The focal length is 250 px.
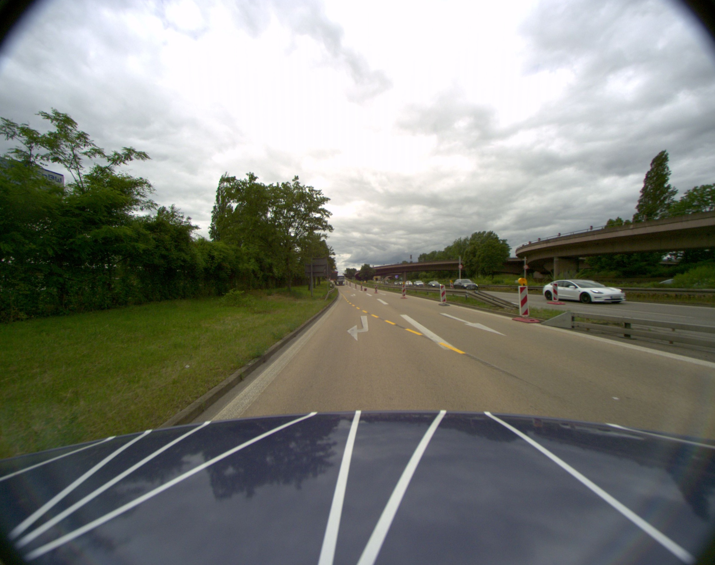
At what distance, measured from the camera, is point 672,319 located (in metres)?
9.42

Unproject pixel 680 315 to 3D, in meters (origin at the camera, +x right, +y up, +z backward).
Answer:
(13.24, -1.24, -10.35)

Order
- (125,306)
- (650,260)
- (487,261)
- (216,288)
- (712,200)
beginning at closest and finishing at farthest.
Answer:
1. (125,306)
2. (216,288)
3. (712,200)
4. (650,260)
5. (487,261)

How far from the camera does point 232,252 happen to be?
56.8ft

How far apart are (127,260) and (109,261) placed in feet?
4.30

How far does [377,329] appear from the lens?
8.99m

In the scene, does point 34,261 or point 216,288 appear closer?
point 34,261

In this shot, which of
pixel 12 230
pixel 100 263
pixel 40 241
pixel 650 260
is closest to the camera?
pixel 12 230

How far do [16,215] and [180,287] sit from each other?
782 centimetres

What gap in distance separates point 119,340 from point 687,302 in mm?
23350

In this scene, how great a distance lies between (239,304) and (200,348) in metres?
8.37

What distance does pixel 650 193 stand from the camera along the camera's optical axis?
43363 millimetres

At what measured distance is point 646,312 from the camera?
1144cm

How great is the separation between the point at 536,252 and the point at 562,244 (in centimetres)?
1671

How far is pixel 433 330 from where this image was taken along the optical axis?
8549 mm

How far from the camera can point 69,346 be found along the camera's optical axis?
18.2ft

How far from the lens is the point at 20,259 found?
6.98m

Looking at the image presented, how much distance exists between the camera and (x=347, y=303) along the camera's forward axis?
1994 centimetres

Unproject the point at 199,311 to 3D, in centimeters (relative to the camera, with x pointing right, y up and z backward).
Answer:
(-716, -119, -1129)

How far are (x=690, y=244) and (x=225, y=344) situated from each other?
39518mm

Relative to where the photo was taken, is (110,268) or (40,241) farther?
(110,268)

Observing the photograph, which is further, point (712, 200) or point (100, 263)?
point (712, 200)

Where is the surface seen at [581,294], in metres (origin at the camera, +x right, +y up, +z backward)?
(13.34, -0.53, -15.05)
